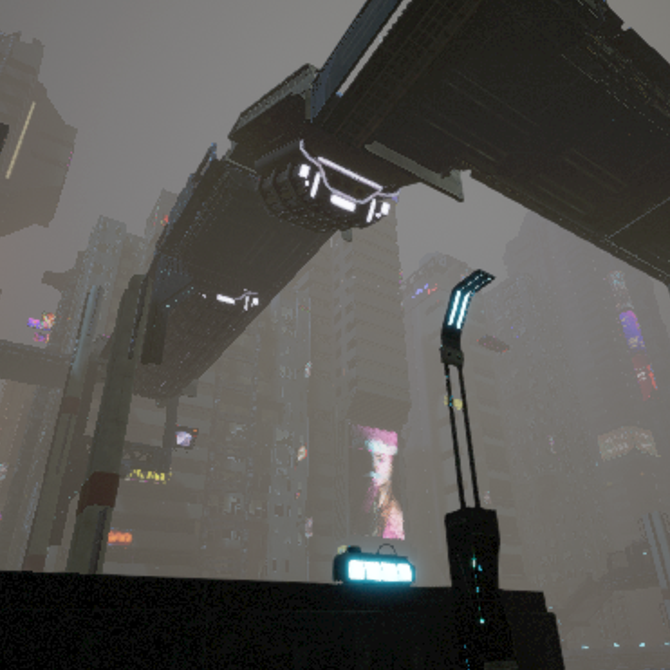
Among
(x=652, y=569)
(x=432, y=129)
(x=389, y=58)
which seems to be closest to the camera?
(x=389, y=58)

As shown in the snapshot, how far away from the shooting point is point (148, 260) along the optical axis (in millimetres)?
71479

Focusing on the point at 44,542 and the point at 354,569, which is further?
the point at 44,542

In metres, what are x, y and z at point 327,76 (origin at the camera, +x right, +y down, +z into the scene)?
(-0.12, -6.64, 15.12)

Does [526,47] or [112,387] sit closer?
[526,47]

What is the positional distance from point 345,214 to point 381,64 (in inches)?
208

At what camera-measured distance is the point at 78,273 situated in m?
74.5

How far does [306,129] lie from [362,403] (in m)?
61.2

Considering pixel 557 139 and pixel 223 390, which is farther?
pixel 223 390

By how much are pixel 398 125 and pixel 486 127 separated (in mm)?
2490

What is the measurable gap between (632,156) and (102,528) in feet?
64.4

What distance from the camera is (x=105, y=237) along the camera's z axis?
69525 millimetres

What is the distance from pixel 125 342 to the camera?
22.1 meters

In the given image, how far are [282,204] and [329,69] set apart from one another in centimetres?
525

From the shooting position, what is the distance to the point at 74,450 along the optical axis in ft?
117

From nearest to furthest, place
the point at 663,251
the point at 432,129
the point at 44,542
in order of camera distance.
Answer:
1. the point at 432,129
2. the point at 663,251
3. the point at 44,542

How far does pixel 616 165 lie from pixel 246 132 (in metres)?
11.9

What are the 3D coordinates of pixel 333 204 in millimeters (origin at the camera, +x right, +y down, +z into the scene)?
(20, -4066, 18259)

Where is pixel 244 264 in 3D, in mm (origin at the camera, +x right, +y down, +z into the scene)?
(-3910, -3138, 26326)

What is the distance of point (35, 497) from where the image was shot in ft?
175

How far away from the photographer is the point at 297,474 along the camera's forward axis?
7021 cm

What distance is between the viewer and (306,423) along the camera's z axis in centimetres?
7411

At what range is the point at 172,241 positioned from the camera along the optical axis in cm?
2616
